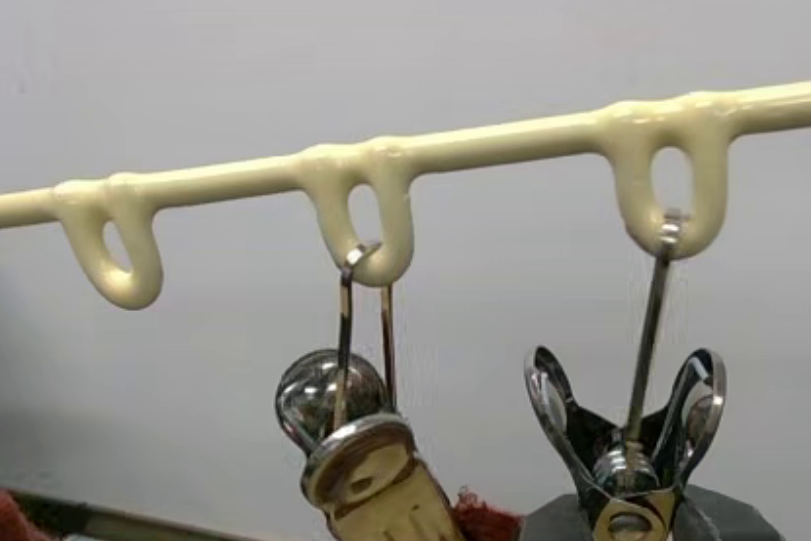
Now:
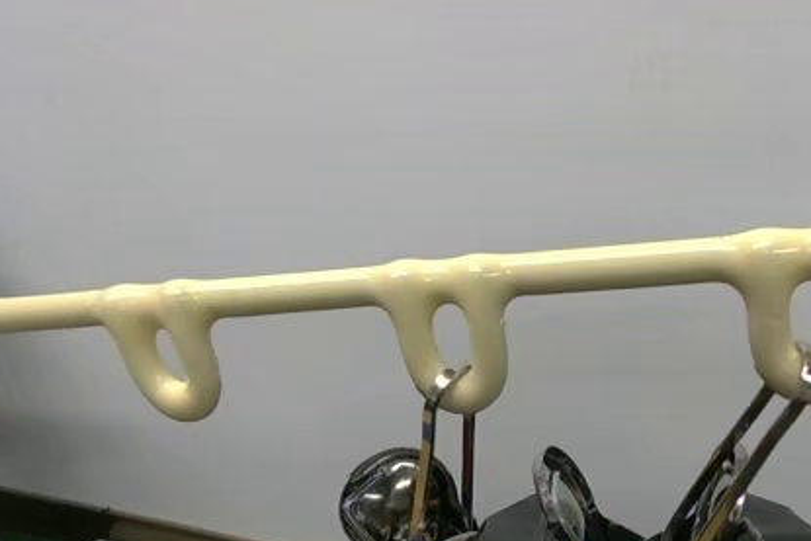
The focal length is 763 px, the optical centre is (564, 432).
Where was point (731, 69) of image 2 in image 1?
[701, 62]
